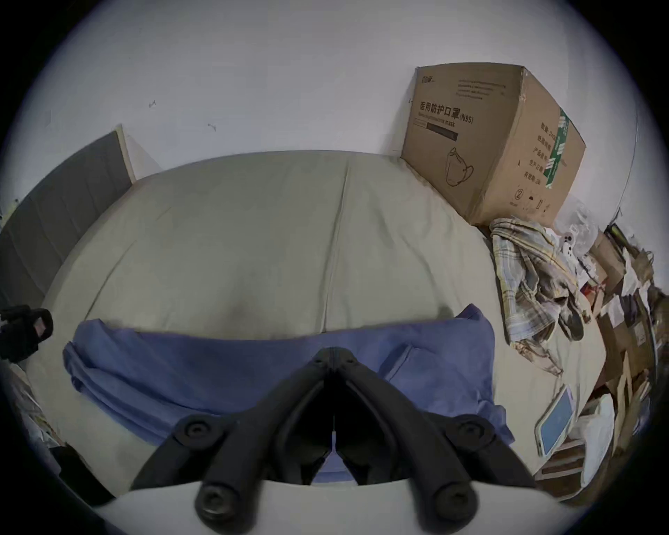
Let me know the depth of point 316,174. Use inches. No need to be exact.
23 in
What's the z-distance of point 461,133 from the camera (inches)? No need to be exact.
17 in
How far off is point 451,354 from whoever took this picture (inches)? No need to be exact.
8 in
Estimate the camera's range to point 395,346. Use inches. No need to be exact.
9 in
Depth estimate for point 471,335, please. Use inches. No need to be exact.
8 in
